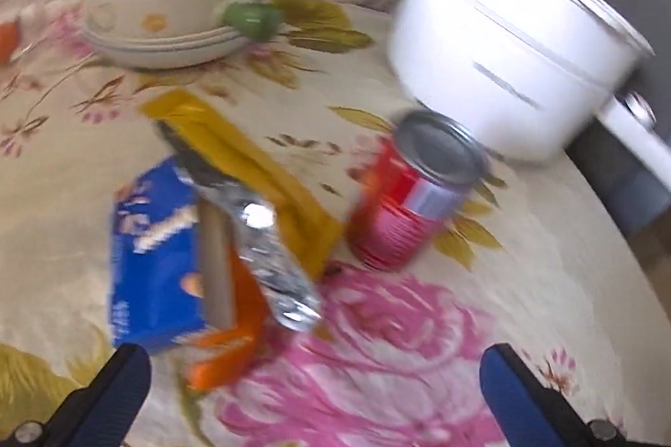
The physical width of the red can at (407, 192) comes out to 1.8 inches.
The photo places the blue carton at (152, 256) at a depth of 6.3 inches.
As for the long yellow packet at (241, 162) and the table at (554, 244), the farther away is the table.
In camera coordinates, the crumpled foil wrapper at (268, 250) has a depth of 6.2 inches.
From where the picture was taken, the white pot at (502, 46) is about 9.5 inches away.
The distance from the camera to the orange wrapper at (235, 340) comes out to 6.6 inches.
